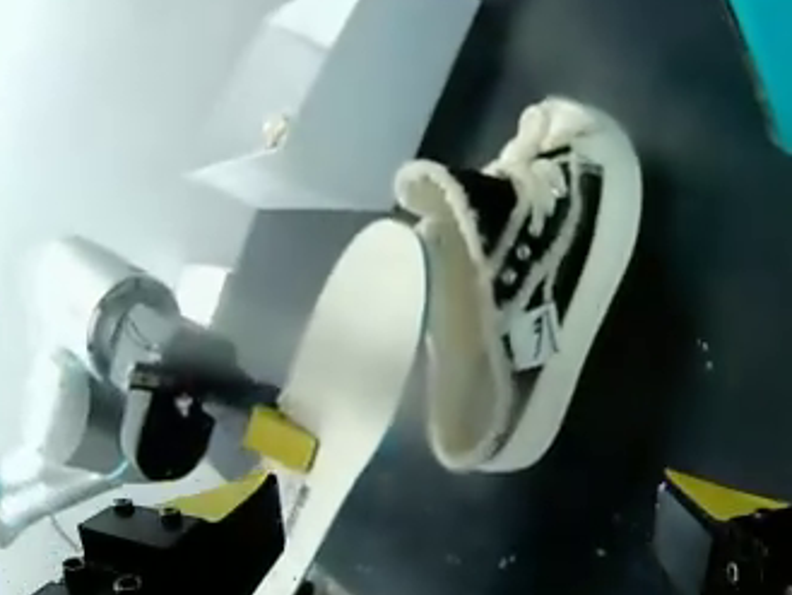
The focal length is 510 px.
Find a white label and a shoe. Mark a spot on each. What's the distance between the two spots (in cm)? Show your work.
White label: pixel (530, 333), depth ≈ 28.4 cm
Shoe: pixel (530, 237), depth ≈ 28.1 cm
Offset in the image plane ≈ 5.4 cm
Depth offset = 28.4 − 28.1 = 0.3 cm
Straight-line distance = √(offset in the image plane² + depth offset²) = √(5.4² + 0.3²) = 5.4 cm
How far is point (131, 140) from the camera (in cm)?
127.4
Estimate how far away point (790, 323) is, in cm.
24.0
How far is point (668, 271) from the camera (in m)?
0.30
